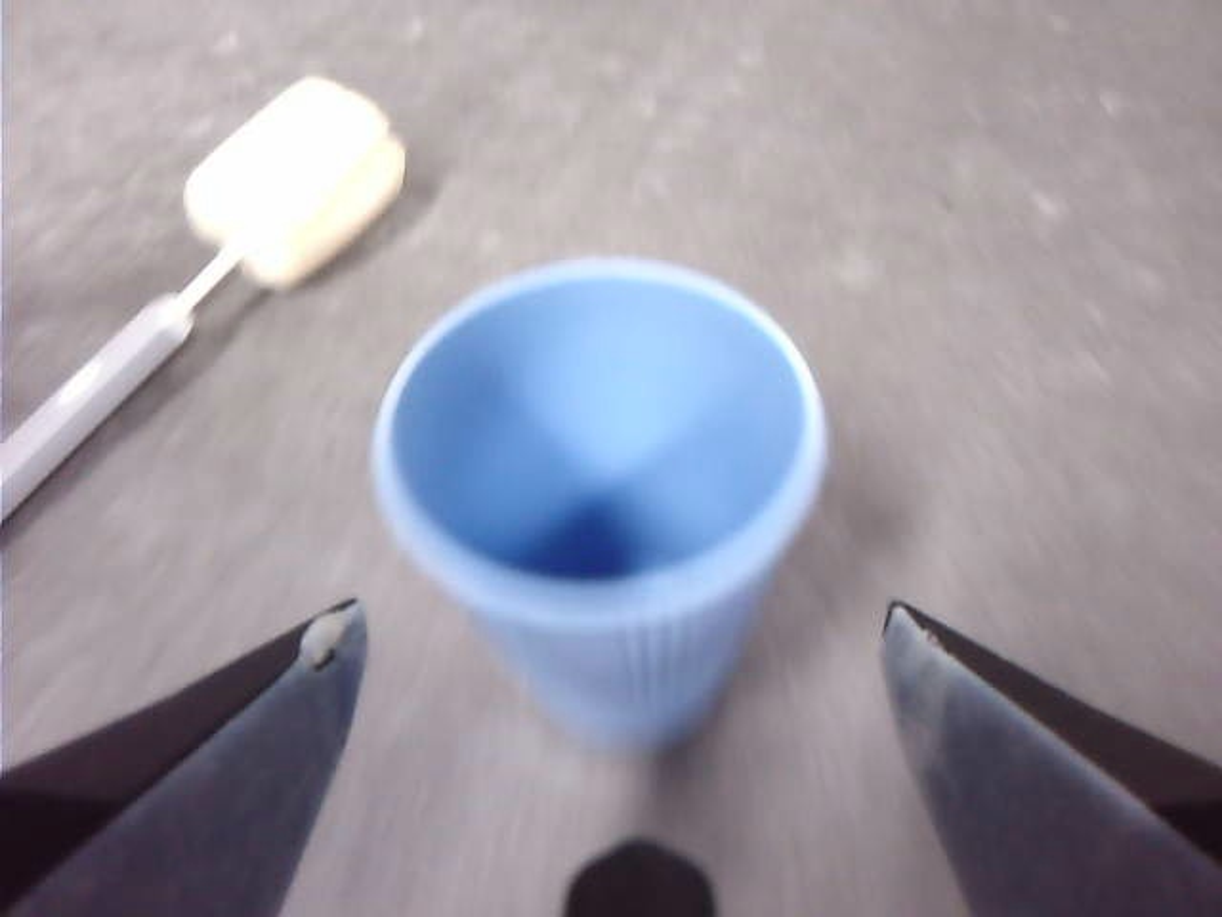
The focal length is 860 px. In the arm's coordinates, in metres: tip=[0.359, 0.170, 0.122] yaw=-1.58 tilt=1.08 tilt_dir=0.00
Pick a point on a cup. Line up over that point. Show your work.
Cup: pixel (600, 438)
Going straight down, the gripper lands at: (625, 622)
Gap right in the picture ≈ -0.007 m
Gap up in the picture ≈ 0.065 m
Picture right, in the arm's axes = (cos(yaw), sin(yaw)) = (cos(-1.58), sin(-1.58)) = (-0.009, -1.000)
Picture up, in the arm's axes = (-sin(yaw), cos(yaw)) = (1.000, -0.009)
Move = gap right × picture right + gap up × picture up = -0.007 × (-0.009, -1.000) + 0.065 × (1.000, -0.009) = (0.065, 0.006) m
New position = tip + move = (0.359, 0.170) + (0.065, 0.006) = (0.424, 0.176) m
Distance to move = √(0.065² + 0.006²) = 0.065 m
Lined up before the move (within 0.02 m)? 0.065 ≥ 0.02, so no
